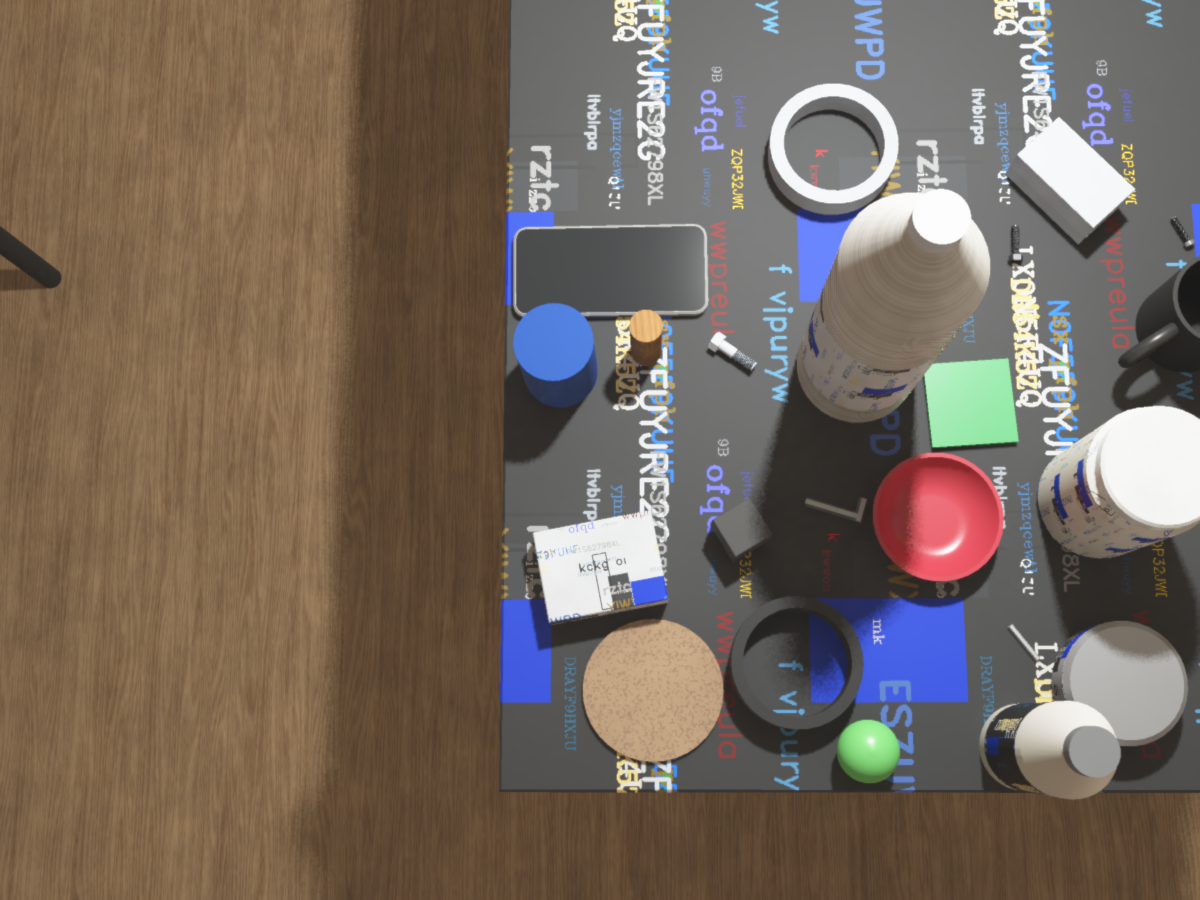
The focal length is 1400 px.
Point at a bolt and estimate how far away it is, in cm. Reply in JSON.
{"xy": [730, 351], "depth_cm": 103.9}
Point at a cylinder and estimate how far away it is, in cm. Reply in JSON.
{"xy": [556, 354], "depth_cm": 96.8}
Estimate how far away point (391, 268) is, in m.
1.841
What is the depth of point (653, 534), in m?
0.997
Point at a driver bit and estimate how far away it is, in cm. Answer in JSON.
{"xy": [1024, 642], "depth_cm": 99.7}
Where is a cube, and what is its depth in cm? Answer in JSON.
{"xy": [741, 529], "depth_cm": 99.2}
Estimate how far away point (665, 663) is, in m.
1.002
